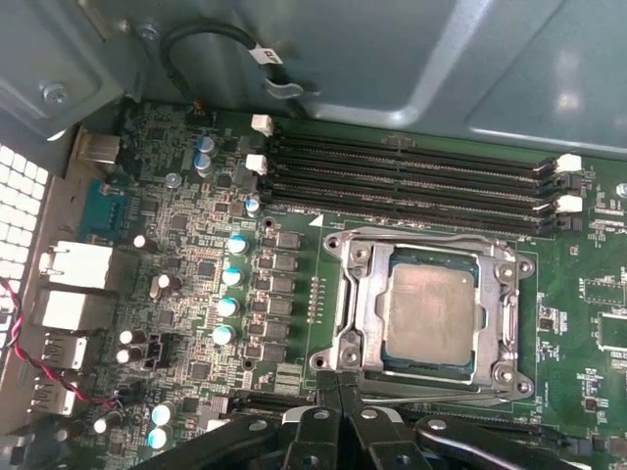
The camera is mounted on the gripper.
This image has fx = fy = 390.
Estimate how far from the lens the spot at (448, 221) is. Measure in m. 0.190
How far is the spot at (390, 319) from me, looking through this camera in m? 0.173
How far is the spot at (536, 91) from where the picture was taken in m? 0.159
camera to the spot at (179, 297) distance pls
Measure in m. 0.180
